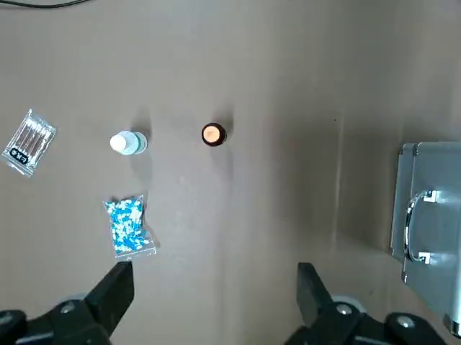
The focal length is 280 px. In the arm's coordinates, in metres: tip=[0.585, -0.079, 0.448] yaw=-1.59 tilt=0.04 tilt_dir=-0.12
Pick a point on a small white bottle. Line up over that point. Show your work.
Small white bottle: at (128, 143)
Going straight down, the gripper lands at: (230, 181)
Offset right in the image ≈ -0.188 m
Offset up in the image ≈ 0.081 m
Image right, in the arm's axes = (cos(yaw), sin(yaw)) = (cos(-1.59), sin(-1.59)) = (-0.019, -1.000)
Image up, in the arm's axes = (-sin(yaw), cos(yaw)) = (1.000, -0.019)
Move = offset right × image right + offset up × image up = -0.188 × (-0.019, -1.000) + 0.081 × (1.000, -0.019) = (0.085, 0.186) m
Goal = tip + move = (0.585, -0.079) + (0.085, 0.186) = (0.670, 0.107) m
Distance to move = √(0.085² + 0.186²) = 0.205 m
Lined up before the move (within 0.02 m)? 0.205 ≥ 0.02, so no
